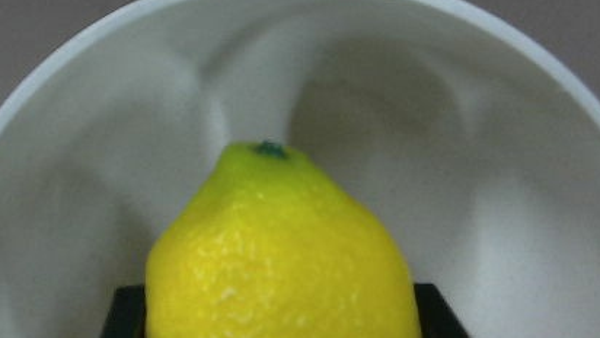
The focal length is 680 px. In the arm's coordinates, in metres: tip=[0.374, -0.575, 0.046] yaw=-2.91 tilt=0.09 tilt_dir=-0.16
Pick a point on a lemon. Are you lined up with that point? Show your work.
Lemon: pixel (284, 315)
Spot straight below the gripper: (274, 319)
Gap right in the picture ≈ 0.003 m
Gap up in the picture ≈ 0.016 m
Picture right, in the arm's axes = (cos(yaw), sin(yaw)) = (cos(-2.91), sin(-2.91)) = (-0.973, -0.230)
Picture up, in the arm's axes = (-sin(yaw), cos(yaw)) = (0.230, -0.973)
Move = gap right × picture right + gap up × picture up = 0.003 × (-0.973, -0.230) + 0.016 × (0.230, -0.973) = (0.001, -0.016) m
Goal = tip + move = (0.374, -0.575) + (0.001, -0.016) = (0.375, -0.591) m
Distance to move = √(0.001² + (-0.016)²) = 0.016 m
Lined up (within 0.02 m)? 0.016 < 0.02, so yes
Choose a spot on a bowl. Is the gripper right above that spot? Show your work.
Bowl: pixel (514, 195)
Spot straight below the gripper: (274, 319)
Gap right in the picture ≈ 0.065 m
Gap up in the picture ≈ 0.023 m
Picture right, in the arm's axes = (cos(yaw), sin(yaw)) = (cos(-2.91), sin(-2.91)) = (-0.973, -0.230)
Picture up, in the arm's axes = (-sin(yaw), cos(yaw)) = (0.230, -0.973)
Move = gap right × picture right + gap up × picture up = 0.065 × (-0.973, -0.230) + 0.023 × (0.230, -0.973) = (-0.058, -0.037) m
Goal = tip + move = (0.374, -0.575) + (-0.058, -0.037) = (0.316, -0.612) m
Distance to move = √((-0.058)² + (-0.037)²) = 0.069 m
Lined up (within 0.02 m)? 0.069 ≥ 0.02, so no
